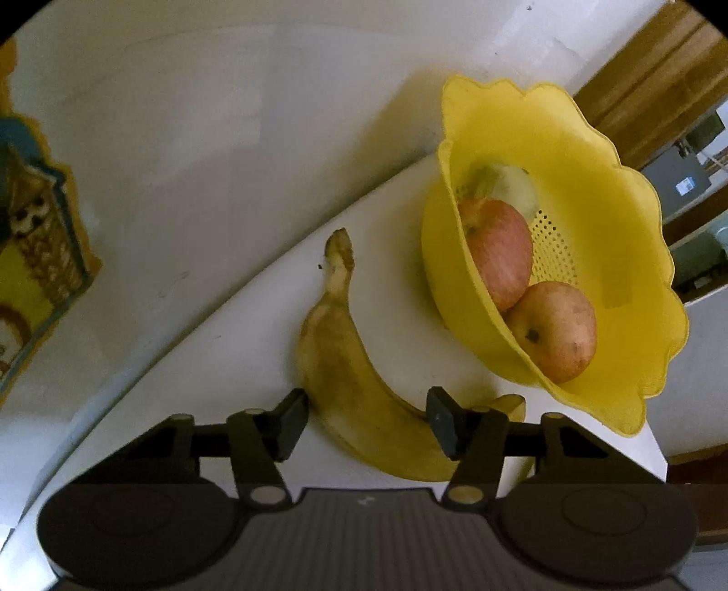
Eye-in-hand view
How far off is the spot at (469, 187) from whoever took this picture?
about 21.9 cm
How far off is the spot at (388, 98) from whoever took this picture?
about 14.3 cm
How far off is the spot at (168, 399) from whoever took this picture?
about 13.9 cm
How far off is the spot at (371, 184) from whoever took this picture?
about 22.3 cm
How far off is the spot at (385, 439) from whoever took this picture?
about 14.7 cm
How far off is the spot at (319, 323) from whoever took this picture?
about 15.8 cm
